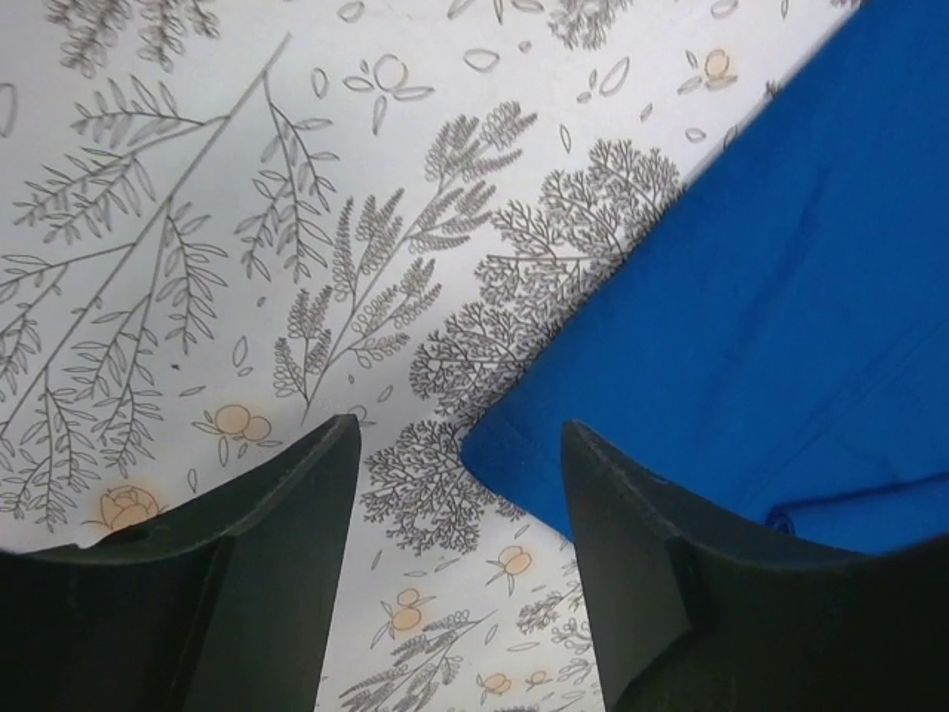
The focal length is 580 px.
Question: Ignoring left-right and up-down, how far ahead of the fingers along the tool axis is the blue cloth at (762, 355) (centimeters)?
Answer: 5.4 cm

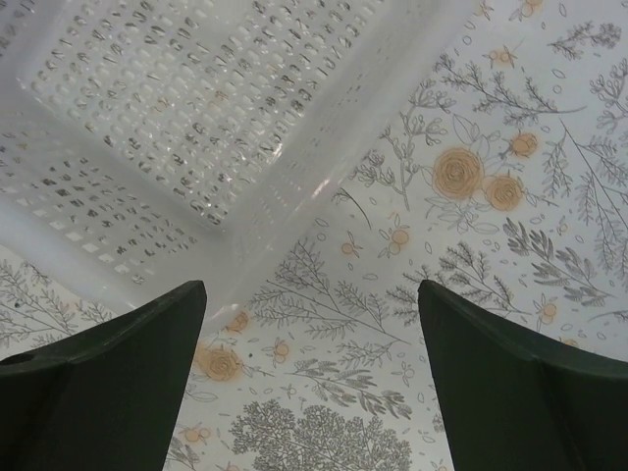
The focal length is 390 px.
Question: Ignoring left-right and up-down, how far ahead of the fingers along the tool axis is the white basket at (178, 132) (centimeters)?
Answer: 16.5 cm

